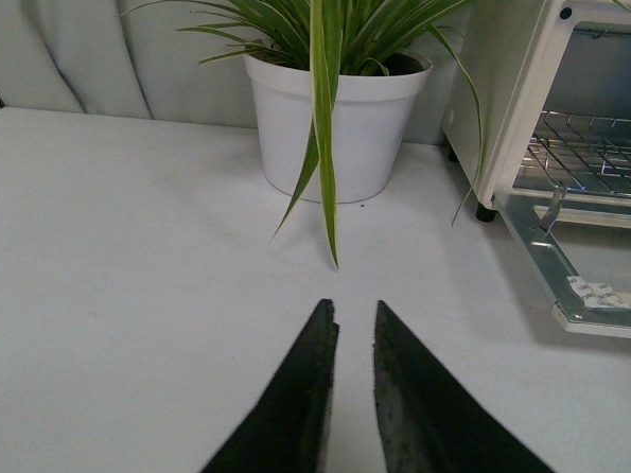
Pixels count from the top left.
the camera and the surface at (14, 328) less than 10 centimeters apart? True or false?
false
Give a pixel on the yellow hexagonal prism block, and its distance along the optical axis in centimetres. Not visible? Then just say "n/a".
n/a
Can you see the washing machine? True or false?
false
